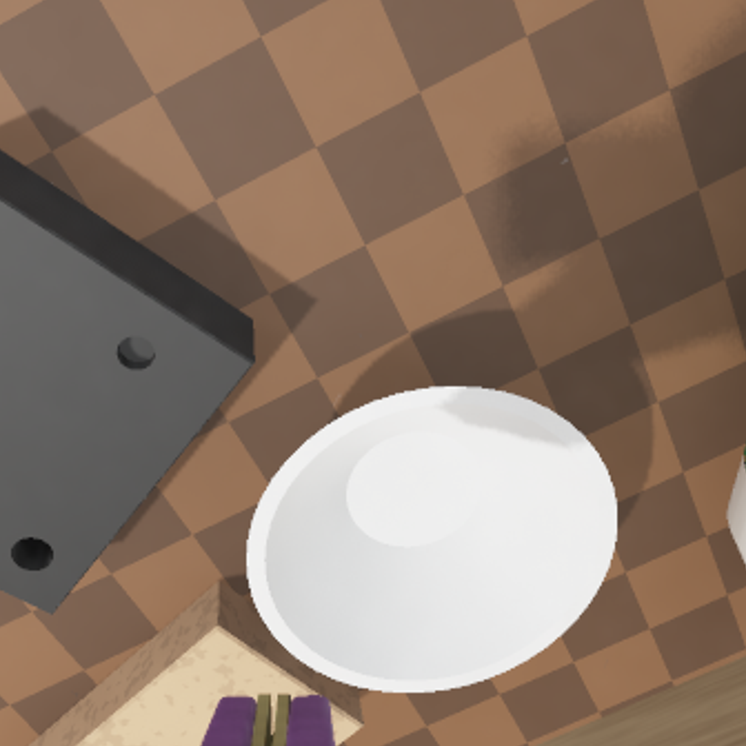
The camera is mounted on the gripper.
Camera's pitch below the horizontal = 63°
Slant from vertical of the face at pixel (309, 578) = 40°
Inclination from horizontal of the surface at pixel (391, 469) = 0°
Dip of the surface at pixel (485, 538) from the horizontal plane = 49°
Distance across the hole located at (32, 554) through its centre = 0.3 in
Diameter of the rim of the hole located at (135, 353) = 0.3 in
